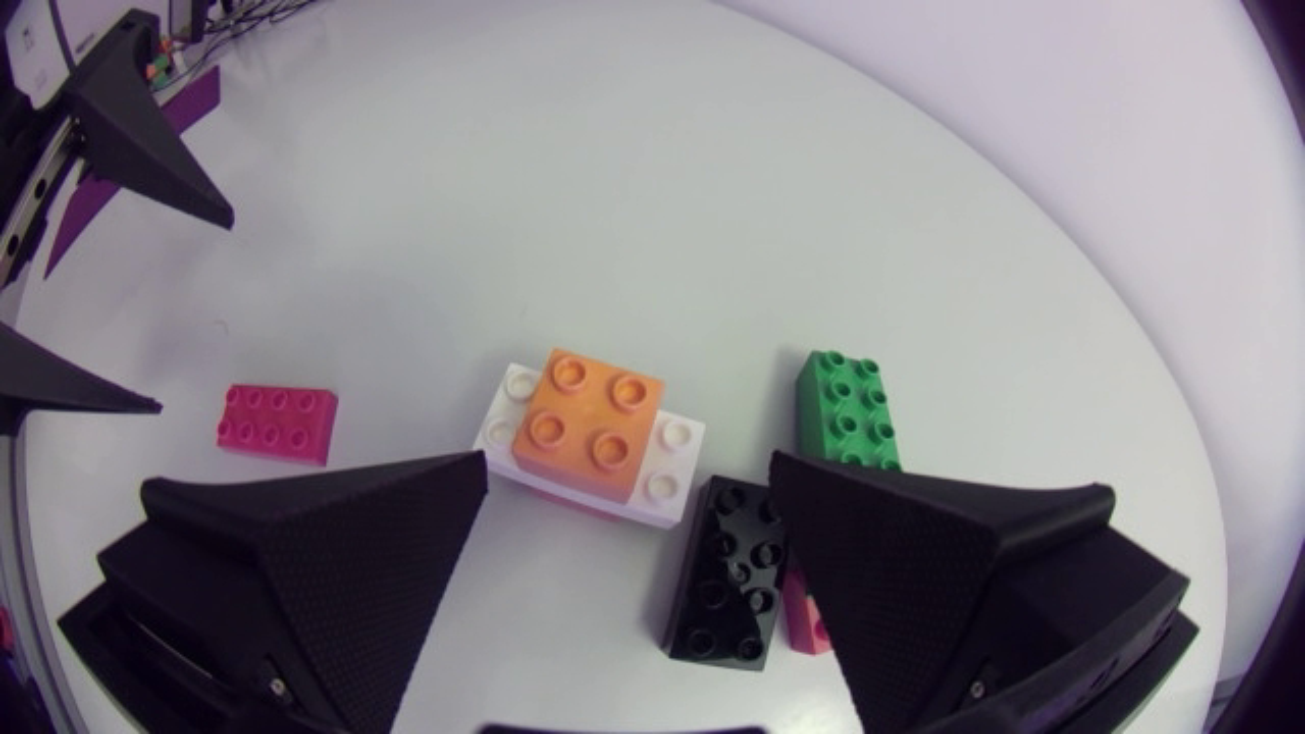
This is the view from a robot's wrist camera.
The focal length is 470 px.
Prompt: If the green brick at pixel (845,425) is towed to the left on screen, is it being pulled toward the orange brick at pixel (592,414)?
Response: yes

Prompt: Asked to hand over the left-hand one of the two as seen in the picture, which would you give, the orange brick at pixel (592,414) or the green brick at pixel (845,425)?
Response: the orange brick

